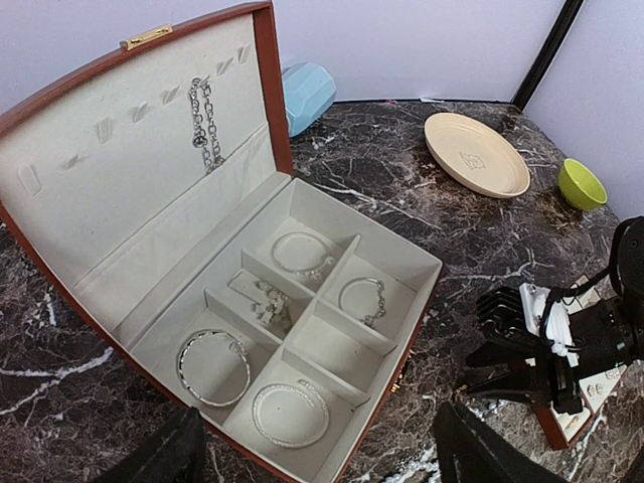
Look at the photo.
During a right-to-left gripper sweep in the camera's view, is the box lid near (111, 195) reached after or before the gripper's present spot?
after
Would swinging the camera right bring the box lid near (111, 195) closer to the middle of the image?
no
